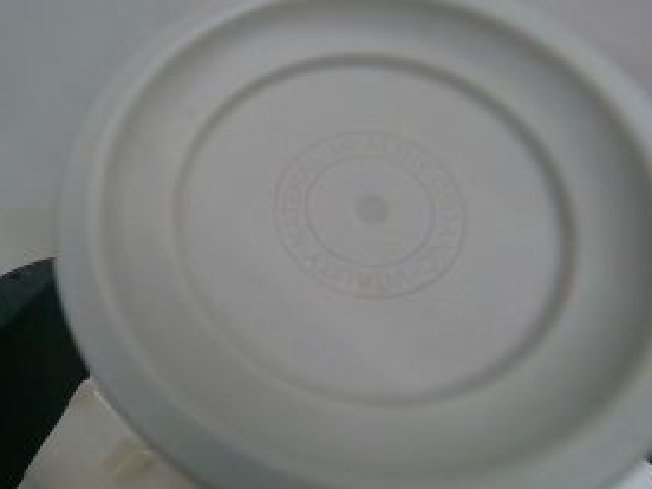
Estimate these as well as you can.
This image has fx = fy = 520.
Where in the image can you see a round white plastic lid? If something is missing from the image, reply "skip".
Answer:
(381, 246)
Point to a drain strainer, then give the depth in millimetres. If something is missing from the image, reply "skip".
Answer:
skip
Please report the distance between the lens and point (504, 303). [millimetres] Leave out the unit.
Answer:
63
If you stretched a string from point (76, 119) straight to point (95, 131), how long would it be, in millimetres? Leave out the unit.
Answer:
65
